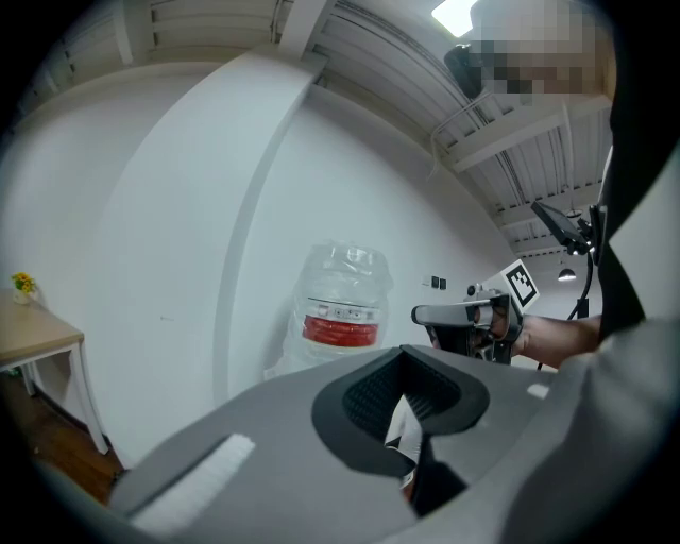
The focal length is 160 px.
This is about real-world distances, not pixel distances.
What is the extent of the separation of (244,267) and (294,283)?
223mm

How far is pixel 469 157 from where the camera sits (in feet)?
3.872

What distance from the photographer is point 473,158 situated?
1.164m

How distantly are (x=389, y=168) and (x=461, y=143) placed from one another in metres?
1.167

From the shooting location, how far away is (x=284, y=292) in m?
0.668

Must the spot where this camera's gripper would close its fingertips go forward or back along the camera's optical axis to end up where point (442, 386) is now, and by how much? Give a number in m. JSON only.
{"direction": "back", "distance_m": 0.046}

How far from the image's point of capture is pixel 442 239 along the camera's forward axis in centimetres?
124.6

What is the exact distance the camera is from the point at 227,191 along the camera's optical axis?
0.394 metres

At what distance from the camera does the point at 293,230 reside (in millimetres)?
716

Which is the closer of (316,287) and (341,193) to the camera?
(316,287)

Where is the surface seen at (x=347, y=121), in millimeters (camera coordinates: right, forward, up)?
(39, 935, 1105)

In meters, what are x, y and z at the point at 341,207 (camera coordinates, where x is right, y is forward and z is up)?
(-0.006, 0.842, 0.344)

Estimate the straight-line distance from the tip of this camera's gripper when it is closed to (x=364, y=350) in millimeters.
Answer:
293

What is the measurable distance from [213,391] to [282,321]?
372mm

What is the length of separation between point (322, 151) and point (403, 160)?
2.368 ft

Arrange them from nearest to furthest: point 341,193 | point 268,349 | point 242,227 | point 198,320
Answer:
1. point 198,320
2. point 242,227
3. point 268,349
4. point 341,193

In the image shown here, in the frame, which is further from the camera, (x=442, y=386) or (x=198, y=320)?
(x=198, y=320)

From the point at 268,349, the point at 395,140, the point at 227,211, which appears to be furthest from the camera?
the point at 395,140

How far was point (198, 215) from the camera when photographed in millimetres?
351

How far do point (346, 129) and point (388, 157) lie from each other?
0.376m

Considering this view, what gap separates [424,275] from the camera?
3.578 ft

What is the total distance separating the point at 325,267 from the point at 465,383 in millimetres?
351

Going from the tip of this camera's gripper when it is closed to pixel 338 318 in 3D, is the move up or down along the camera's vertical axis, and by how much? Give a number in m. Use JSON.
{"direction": "down", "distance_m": 0.054}

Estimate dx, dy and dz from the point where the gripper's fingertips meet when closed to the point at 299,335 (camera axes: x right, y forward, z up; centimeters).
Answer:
(-11.5, 26.0, -10.5)

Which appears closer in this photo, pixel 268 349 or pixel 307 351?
pixel 307 351

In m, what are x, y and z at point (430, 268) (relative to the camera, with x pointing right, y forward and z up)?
(0.671, 1.134, 0.017)

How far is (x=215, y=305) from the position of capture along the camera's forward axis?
1.177 ft
